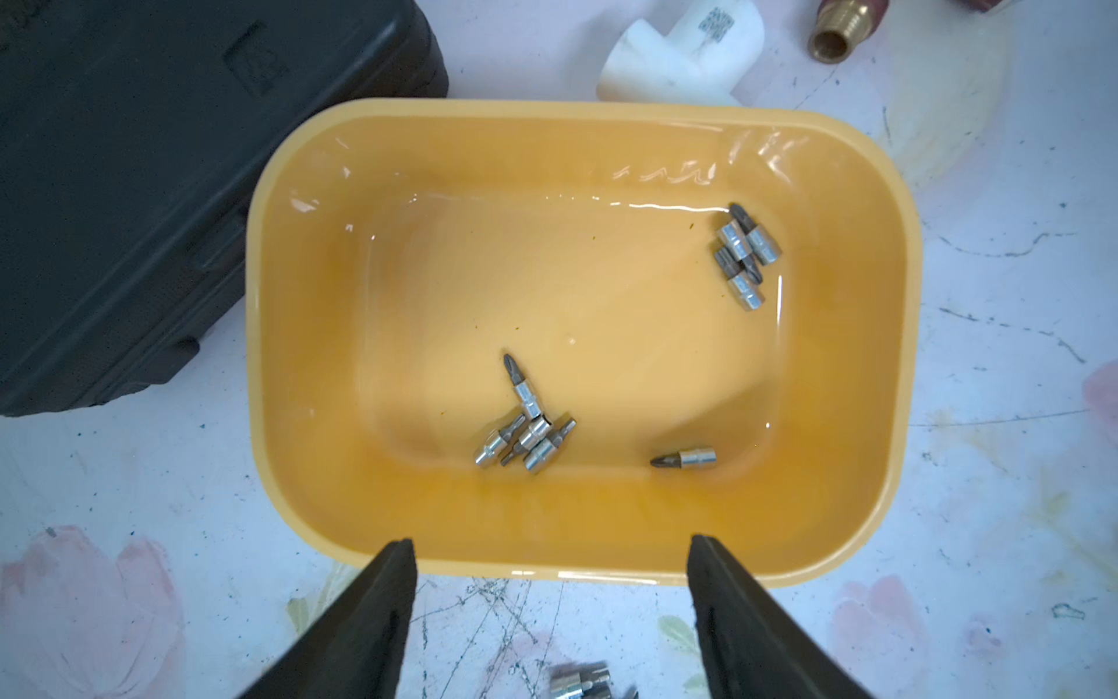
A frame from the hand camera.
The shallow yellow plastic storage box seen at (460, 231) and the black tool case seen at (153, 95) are 0.119 m apart.
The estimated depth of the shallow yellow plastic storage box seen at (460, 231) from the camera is 0.203 m.
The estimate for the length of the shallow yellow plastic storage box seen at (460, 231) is 0.243 m.
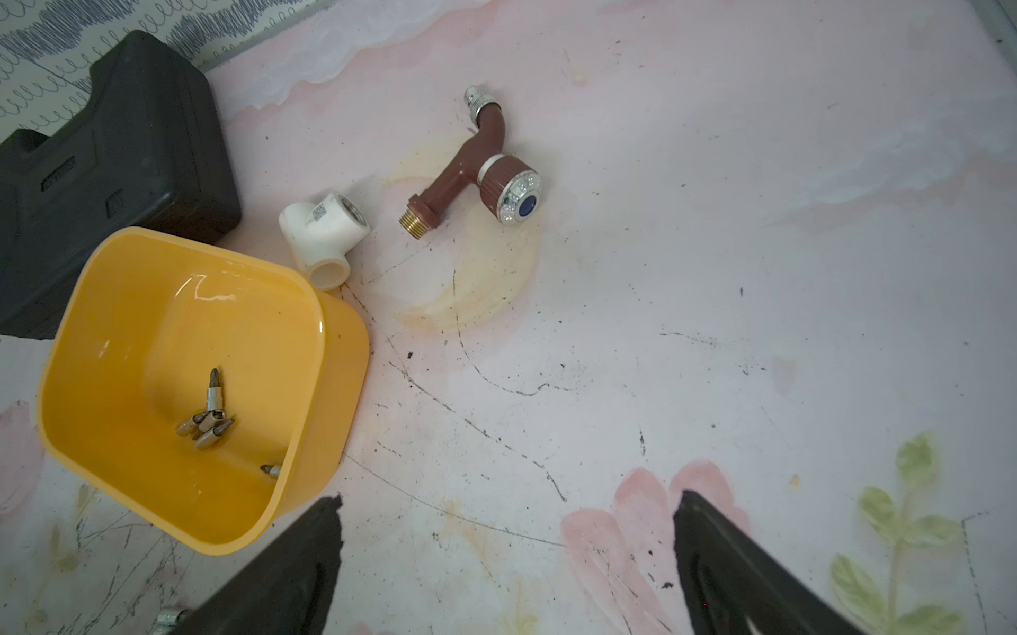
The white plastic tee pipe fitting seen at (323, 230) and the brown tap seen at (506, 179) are 0.141 m apart.
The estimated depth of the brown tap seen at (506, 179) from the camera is 0.226 m.
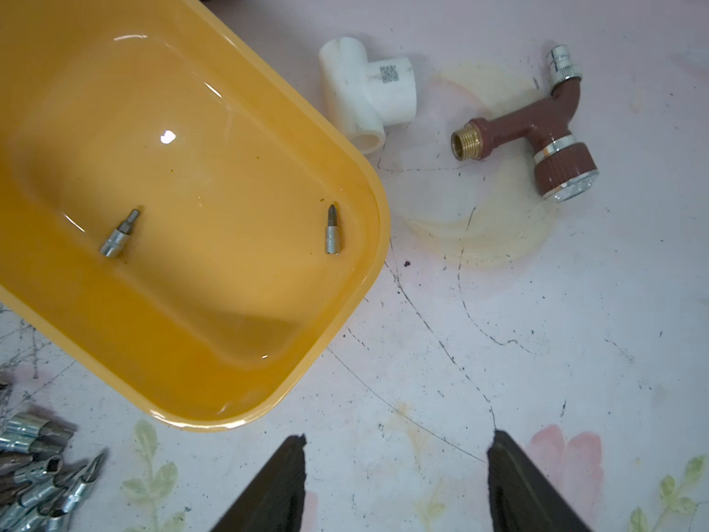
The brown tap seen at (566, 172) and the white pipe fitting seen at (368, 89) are 0.144 m apart.
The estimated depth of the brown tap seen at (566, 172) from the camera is 0.216 m.
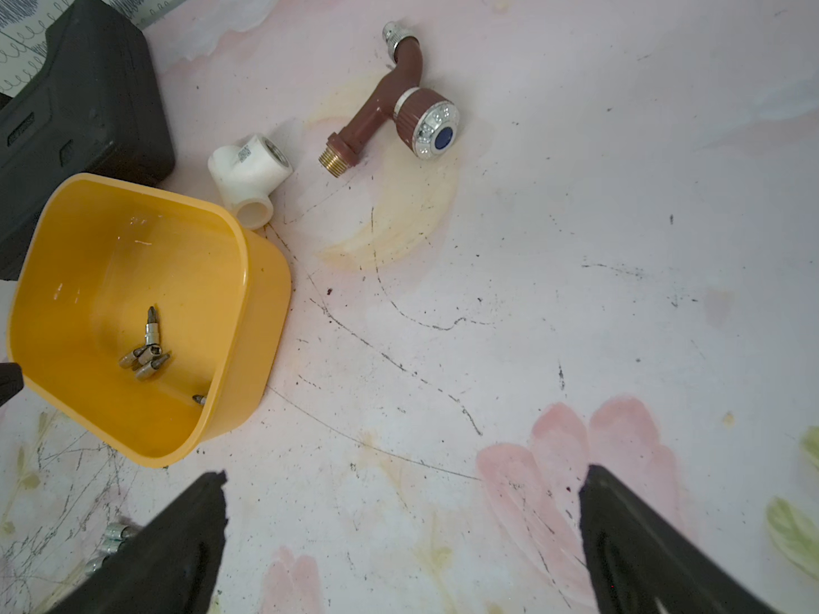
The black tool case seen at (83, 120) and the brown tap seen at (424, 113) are 0.307 m apart.
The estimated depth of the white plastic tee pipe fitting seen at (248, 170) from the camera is 0.289 m.
